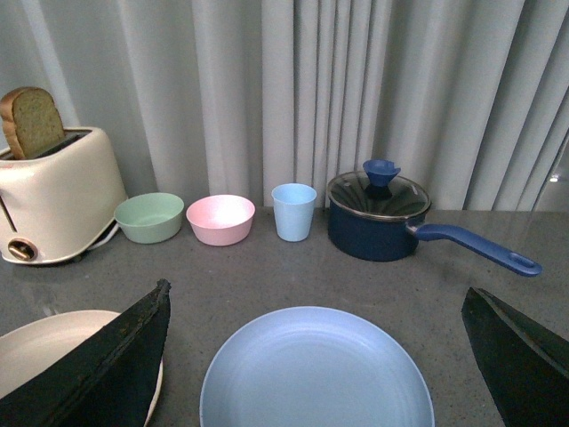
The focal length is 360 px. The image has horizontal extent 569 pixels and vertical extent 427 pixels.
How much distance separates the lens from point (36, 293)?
492mm

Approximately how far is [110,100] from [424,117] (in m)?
0.567

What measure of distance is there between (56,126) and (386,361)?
0.609 meters

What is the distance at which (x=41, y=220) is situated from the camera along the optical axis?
1.609 feet

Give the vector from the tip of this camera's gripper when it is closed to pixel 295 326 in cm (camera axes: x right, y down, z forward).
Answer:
(0.5, 10.8, 32.8)

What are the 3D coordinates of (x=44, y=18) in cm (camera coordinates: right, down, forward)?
(-36.5, -30.4, 53.4)

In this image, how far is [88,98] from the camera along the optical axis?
0.621m

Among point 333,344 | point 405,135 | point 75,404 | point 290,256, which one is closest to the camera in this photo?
point 75,404

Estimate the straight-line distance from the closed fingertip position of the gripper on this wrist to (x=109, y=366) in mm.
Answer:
53

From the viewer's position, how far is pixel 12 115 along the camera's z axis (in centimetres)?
48.2

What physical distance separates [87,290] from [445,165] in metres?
0.653

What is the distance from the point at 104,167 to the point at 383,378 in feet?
1.781

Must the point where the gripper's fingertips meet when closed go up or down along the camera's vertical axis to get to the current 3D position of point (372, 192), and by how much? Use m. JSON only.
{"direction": "up", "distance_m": 0.064}

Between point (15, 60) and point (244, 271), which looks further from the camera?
point (15, 60)

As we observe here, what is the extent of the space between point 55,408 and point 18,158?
1.929 feet

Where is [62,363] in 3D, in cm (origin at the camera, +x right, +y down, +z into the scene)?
(-4.3, 2.8, 6.8)

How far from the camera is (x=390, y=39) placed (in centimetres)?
56.6

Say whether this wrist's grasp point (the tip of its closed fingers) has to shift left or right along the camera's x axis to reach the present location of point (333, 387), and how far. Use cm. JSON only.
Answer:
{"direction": "right", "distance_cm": 4.4}

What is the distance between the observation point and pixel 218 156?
65.4cm

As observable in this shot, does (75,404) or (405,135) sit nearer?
(75,404)

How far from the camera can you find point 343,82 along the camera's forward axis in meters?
0.586

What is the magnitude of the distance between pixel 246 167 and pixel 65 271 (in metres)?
0.352

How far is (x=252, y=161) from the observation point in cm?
69.9

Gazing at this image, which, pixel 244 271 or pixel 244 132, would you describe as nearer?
pixel 244 271

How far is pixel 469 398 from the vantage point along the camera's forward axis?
0.368m

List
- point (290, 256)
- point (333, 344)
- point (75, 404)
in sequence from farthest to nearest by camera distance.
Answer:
point (290, 256)
point (333, 344)
point (75, 404)

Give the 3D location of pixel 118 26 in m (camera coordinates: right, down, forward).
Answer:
(-0.263, -0.303, 0.554)
